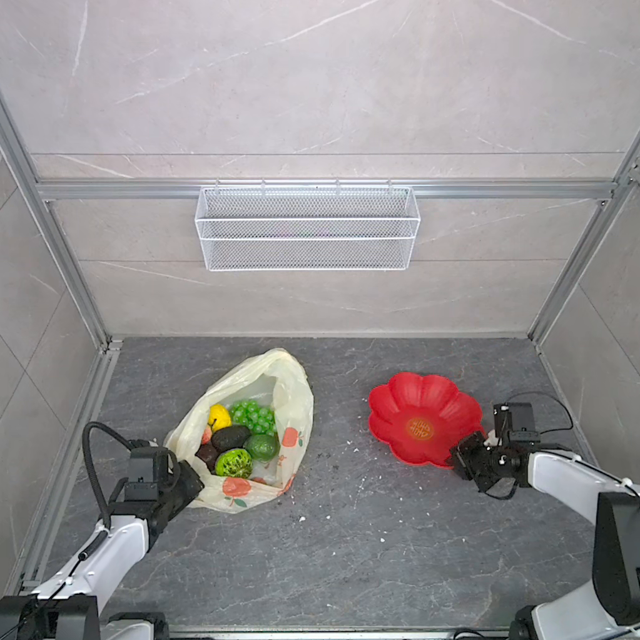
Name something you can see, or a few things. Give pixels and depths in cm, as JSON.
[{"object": "white wire mesh basket", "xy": [246, 227], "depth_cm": 91.8}]
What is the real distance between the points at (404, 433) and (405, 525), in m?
0.205
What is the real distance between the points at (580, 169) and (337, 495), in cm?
82.9
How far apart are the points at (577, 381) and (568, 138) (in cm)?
55.3
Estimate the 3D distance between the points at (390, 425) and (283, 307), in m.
0.423
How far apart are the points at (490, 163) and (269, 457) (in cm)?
74.5
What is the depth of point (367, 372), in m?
1.159
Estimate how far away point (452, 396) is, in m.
1.032
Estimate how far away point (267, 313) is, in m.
1.210
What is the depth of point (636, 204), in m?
0.925
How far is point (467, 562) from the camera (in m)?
0.861
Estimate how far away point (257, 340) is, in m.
1.228
